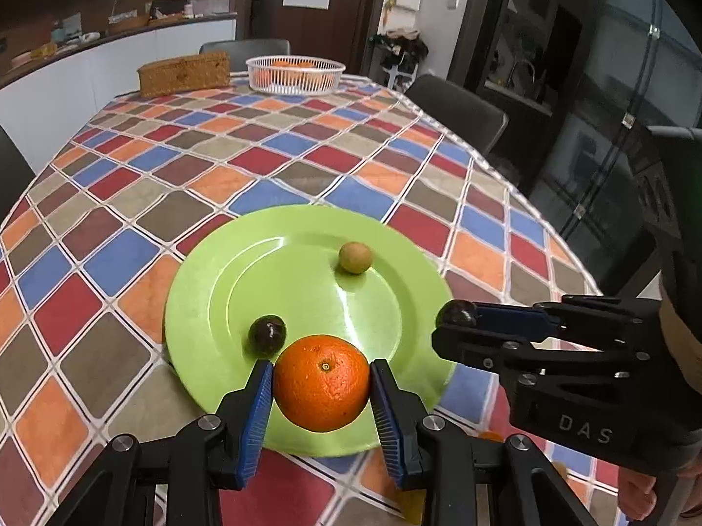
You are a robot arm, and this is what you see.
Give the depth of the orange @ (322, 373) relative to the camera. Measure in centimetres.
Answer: 10.1
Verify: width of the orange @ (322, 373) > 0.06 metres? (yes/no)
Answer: no
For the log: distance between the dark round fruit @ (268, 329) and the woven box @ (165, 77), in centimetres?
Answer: 78.3
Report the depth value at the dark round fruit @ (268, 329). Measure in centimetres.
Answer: 18.7
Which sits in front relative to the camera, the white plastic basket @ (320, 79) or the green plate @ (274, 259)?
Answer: green plate
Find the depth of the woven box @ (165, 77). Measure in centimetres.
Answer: 55.6
